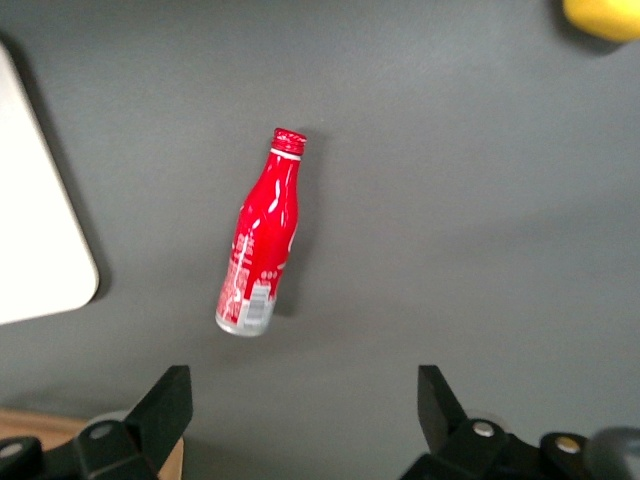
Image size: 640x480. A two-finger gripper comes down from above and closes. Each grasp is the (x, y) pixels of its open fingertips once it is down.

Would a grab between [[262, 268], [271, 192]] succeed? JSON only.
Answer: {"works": false, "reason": "too_narrow"}

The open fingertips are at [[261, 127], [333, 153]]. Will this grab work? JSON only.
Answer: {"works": false, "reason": "off_balance"}

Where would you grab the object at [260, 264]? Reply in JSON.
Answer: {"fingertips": [[228, 221], [304, 242]]}

